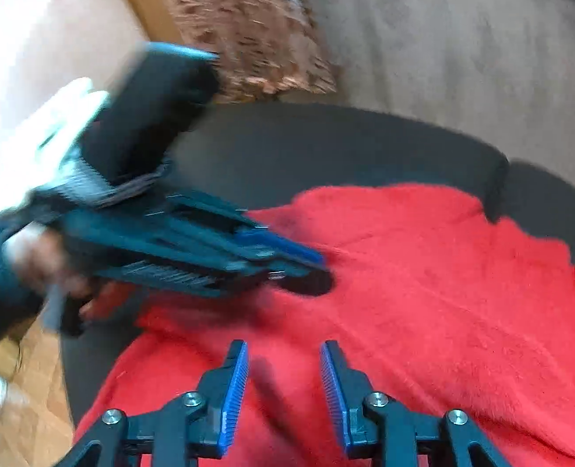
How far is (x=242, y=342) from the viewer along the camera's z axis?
0.112 meters

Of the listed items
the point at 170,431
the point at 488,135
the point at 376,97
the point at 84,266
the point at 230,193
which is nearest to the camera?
the point at 170,431

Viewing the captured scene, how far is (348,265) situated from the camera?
17.4 cm

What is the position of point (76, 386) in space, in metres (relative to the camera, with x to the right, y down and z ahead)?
(-0.214, 0.142, 0.178)

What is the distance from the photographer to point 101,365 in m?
0.187

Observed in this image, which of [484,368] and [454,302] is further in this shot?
[454,302]

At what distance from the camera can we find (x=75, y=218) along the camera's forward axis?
0.292 feet

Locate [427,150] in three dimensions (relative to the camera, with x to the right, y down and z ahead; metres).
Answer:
(0.160, -0.103, 0.279)

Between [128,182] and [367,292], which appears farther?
[367,292]

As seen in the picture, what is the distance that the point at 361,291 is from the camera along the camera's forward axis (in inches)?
6.11

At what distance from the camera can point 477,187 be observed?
0.221 meters

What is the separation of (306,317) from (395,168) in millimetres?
197

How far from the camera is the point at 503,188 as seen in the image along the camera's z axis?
8.31 inches

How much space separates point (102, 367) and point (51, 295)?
97 millimetres

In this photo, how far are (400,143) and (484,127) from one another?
30.9cm

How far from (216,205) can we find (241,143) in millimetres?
282

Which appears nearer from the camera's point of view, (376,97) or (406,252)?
(406,252)

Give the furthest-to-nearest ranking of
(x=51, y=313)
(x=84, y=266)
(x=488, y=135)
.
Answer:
(x=488, y=135) > (x=51, y=313) > (x=84, y=266)

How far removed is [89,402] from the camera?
6.37 inches

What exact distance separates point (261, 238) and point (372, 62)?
1.918 feet

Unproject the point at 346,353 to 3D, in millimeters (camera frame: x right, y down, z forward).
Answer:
(31, 62, 130)

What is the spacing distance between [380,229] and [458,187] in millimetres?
111

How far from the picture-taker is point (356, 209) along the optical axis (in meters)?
0.219
